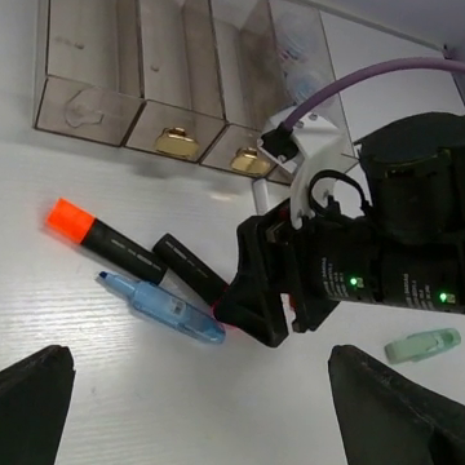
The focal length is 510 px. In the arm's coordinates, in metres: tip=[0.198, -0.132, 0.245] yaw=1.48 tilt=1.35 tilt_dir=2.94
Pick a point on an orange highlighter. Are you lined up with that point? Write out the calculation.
Orange highlighter: at (67, 220)
Where the gripper would land if lowered vertically: (49, 457)
Offset right in the image ≈ -0.013 m, after correcting for the viewing angle (in raw pixels, the point is right of the landing spot)
Offset up in the image ≈ 0.179 m
Image right, in the arm's axes = (cos(yaw), sin(yaw)) = (cos(1.48), sin(1.48)) = (0.091, 0.996)
Image up, in the arm's axes = (-sin(yaw), cos(yaw)) = (-0.996, 0.091)
Move = offset right × image right + offset up × image up = -0.013 × (0.091, 0.996) + 0.179 × (-0.996, 0.091) = (-0.179, 0.003) m
Goal = tip + move = (0.198, -0.132) + (-0.179, 0.003) = (0.019, -0.129) m
Length of the move = √((-0.179)² + 0.003²) = 0.179 m
Lined up (within 0.02 m)? 0.179 ≥ 0.02, so no
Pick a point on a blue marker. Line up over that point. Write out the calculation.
Blue marker: at (147, 299)
Where the gripper would land if lowered vertically: (49, 457)
Offset right in the image ≈ 0.059 m
Offset up in the image ≈ 0.127 m
Image right, in the arm's axes = (cos(yaw), sin(yaw)) = (cos(1.48), sin(1.48)) = (0.091, 0.996)
Image up, in the arm's axes = (-sin(yaw), cos(yaw)) = (-0.996, 0.091)
Move = offset right × image right + offset up × image up = 0.059 × (0.091, 0.996) + 0.127 × (-0.996, 0.091) = (-0.121, 0.070) m
Goal = tip + move = (0.198, -0.132) + (-0.121, 0.070) = (0.077, -0.062) m
Length of the move = √((-0.121)² + 0.070²) = 0.140 m
Lined up to begin with (within 0.02 m)? 0.140 ≥ 0.02, so no
